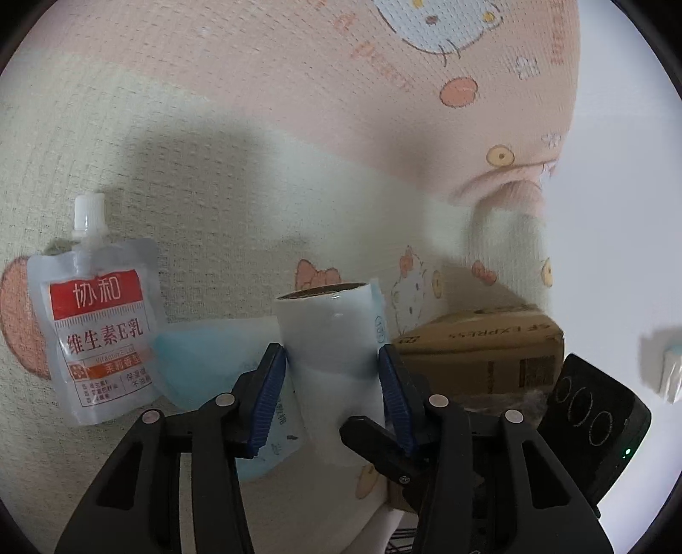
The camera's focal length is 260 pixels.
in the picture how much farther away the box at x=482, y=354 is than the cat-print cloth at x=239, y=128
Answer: ~6.1 centimetres.
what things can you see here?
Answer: white roll, white and red pouch, cardboard box, cat-print cloth, black gripper
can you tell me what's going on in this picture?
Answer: a black gripper is closed around a white roll above a pink and cream cat-print cloth, with a white and red pouch to the left and a cardboard box behind.
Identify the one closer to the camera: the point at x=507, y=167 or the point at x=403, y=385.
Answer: The point at x=403, y=385.
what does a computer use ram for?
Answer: short-term working memory
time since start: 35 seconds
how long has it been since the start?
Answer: 35 seconds
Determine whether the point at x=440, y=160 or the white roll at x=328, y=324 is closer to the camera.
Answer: The white roll at x=328, y=324.
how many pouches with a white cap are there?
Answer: one
